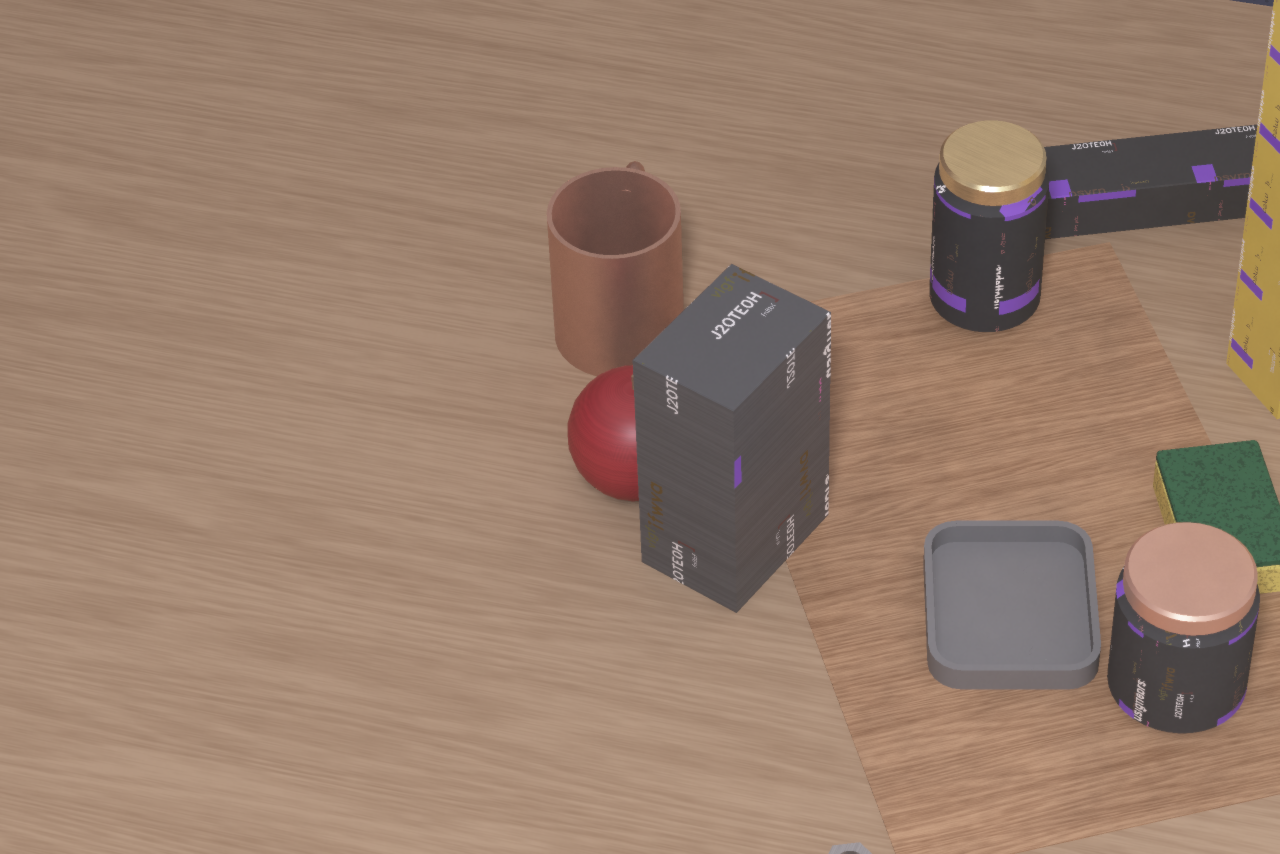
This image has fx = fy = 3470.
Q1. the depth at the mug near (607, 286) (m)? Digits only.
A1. 2.03

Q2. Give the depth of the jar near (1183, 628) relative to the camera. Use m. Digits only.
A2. 1.82

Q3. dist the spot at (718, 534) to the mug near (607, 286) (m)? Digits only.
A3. 0.19

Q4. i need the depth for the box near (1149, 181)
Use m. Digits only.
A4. 2.14

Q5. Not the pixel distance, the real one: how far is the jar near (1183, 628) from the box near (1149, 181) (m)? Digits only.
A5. 0.41

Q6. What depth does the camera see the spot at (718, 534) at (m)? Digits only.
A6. 1.92

